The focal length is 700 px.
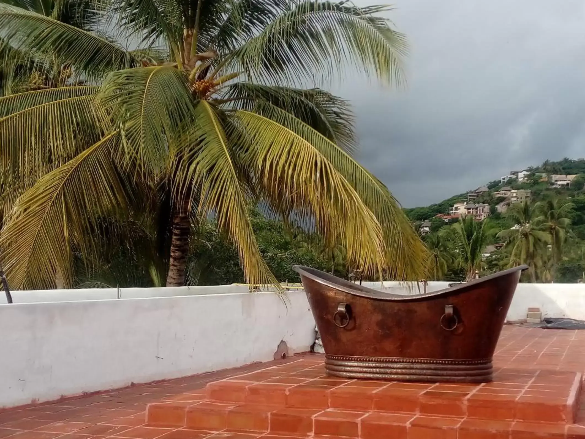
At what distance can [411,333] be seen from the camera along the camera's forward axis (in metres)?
4.91

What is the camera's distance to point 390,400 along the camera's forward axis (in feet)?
14.7

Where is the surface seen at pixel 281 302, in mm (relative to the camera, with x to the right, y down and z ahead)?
(-141, 1065, 9024)

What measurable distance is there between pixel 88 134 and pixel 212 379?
389 cm

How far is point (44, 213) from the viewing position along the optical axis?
7499 millimetres

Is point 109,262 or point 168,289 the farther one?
point 109,262

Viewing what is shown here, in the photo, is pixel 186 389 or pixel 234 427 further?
pixel 186 389

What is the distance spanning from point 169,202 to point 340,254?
5.70 m

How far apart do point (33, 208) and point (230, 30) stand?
3.74m

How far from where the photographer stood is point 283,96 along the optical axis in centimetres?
988

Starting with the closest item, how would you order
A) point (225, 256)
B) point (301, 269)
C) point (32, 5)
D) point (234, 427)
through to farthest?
point (234, 427) < point (301, 269) < point (32, 5) < point (225, 256)

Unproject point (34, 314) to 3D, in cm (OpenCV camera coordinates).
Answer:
(-208, 77, 583)

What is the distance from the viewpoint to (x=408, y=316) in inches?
192

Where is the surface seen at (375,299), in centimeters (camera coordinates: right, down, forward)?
(60, 57, 499)

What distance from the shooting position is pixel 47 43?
9.04m

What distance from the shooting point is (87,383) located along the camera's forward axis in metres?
6.25

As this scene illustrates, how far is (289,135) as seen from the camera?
7.91m

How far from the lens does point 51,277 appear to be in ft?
24.8

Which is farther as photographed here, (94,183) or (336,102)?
(336,102)

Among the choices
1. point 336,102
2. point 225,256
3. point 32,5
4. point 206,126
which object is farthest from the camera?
point 225,256

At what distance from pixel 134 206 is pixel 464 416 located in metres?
6.74

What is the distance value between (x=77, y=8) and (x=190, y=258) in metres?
5.94

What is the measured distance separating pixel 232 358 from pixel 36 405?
2.60 meters
